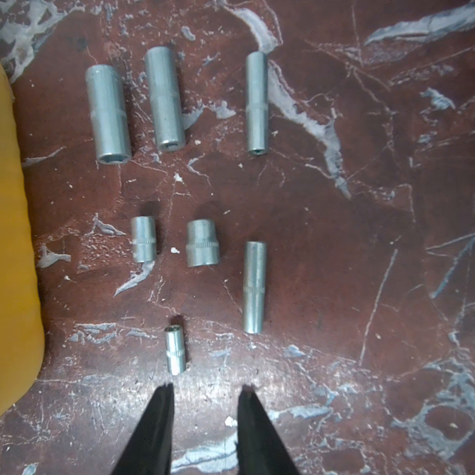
Question: If this photo is mirrored horizontally, which side of the slim socket @ [254, 290] will the small silver socket @ [144, 233] be on, left or right? Format: JSON
Answer: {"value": "right"}

Question: Which is nearer the right edge of the frame, the small silver socket @ [144, 233] or the slim socket @ [254, 290]? Format: JSON
Answer: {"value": "the slim socket"}

